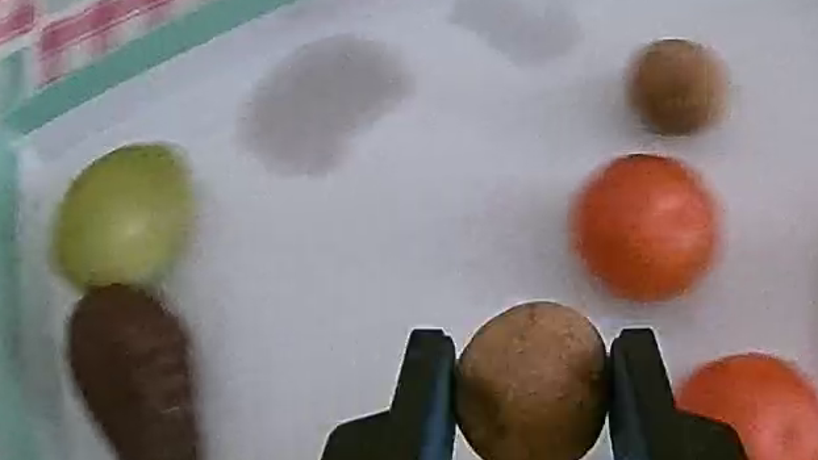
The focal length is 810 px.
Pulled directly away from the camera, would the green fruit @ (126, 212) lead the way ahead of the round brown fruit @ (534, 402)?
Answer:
yes
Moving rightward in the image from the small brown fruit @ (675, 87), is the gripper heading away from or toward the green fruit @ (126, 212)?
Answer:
away from
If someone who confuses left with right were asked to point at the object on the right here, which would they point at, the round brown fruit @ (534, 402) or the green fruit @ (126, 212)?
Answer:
the green fruit
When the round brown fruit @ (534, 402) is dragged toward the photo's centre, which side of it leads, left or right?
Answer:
left
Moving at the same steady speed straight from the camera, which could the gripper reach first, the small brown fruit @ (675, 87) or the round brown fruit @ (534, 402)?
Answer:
the round brown fruit
